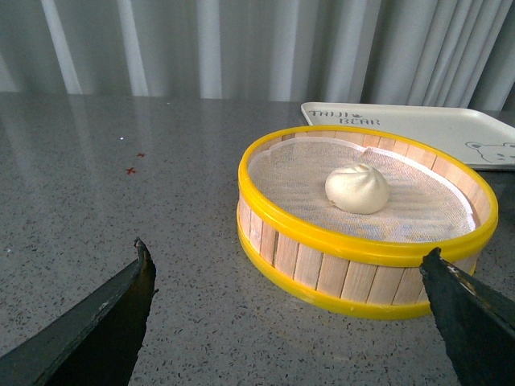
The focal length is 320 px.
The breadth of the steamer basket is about 6.9 inches.
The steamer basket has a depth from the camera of 8.3 inches.
